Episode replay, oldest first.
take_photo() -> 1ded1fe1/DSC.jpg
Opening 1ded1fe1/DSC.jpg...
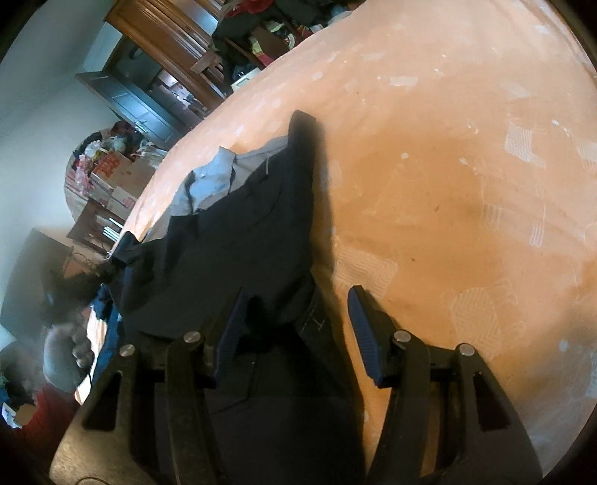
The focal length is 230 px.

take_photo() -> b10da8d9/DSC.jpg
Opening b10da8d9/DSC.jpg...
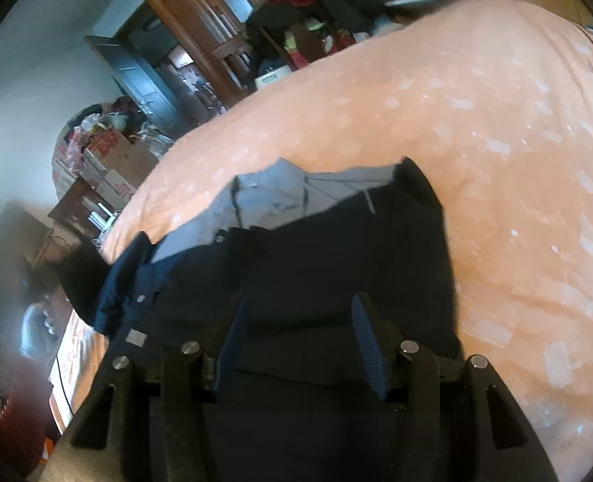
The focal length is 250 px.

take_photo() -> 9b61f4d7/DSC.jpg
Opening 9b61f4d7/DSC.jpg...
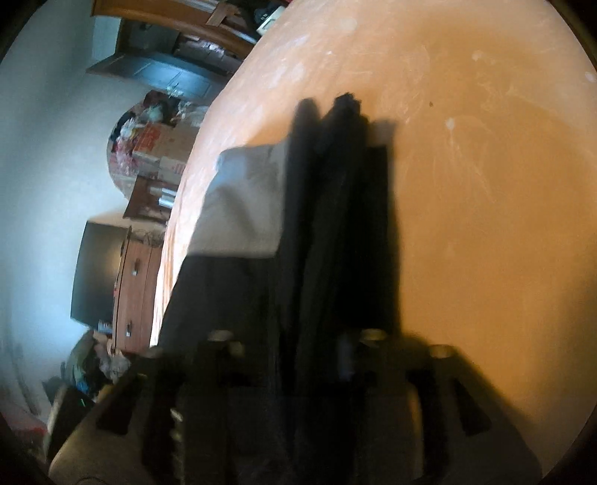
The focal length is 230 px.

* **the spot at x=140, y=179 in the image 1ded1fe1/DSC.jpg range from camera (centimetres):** 162.8
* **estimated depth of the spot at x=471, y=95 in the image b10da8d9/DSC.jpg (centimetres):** 27.3
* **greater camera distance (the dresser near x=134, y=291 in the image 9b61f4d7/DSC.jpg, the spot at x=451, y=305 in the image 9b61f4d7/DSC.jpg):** dresser near x=134, y=291 in the image 9b61f4d7/DSC.jpg
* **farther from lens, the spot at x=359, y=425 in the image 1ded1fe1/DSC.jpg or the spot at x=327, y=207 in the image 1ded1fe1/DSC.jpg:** spot at x=327, y=207 in the image 1ded1fe1/DSC.jpg
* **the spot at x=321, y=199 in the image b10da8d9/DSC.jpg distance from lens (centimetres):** 28.1
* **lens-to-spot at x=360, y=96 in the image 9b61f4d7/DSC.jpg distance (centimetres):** 14.2
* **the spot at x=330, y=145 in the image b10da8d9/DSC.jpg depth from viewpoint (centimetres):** 38.6
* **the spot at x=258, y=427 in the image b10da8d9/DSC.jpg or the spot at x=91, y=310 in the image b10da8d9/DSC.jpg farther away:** spot at x=91, y=310 in the image b10da8d9/DSC.jpg
